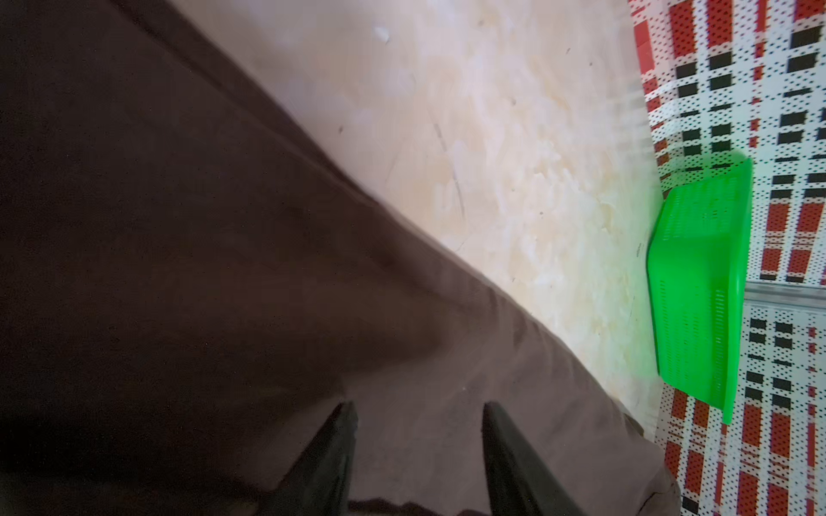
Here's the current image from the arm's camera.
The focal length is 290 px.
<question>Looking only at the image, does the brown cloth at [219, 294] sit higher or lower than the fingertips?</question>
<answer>higher</answer>
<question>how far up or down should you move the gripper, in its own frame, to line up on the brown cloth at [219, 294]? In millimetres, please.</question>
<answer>up 40</answer>
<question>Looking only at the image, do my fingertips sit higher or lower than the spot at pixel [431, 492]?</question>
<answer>higher</answer>
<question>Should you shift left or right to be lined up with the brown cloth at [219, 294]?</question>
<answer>left</answer>
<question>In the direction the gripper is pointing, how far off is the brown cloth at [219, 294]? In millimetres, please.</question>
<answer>8</answer>
